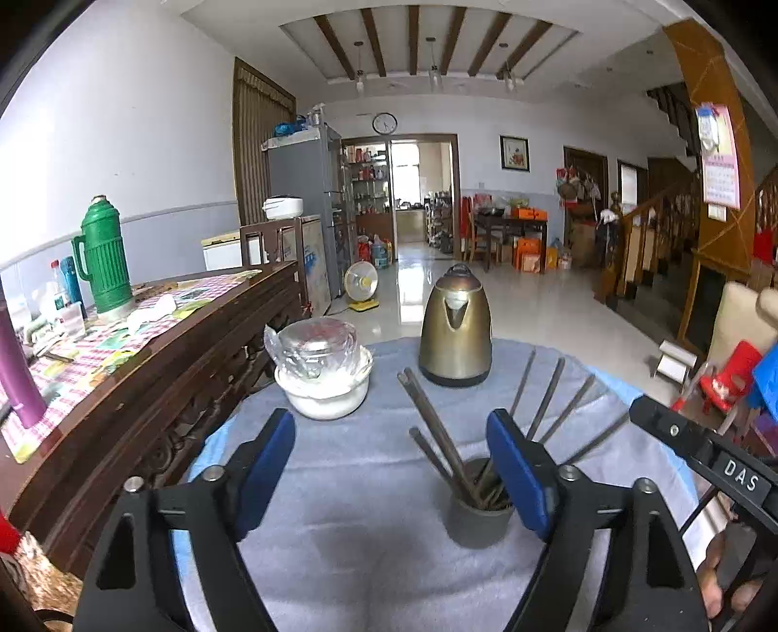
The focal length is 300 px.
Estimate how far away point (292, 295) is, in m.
0.906
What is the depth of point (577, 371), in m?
0.589
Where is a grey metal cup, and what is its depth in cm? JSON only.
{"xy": [479, 518], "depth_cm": 23.9}
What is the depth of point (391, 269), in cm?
402.8
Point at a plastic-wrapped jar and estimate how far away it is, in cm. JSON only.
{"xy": [324, 375], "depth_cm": 46.9}
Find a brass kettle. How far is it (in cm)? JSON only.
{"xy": [456, 331], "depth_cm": 54.5}
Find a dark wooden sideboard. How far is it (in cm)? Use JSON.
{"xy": [161, 360], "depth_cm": 36.6}
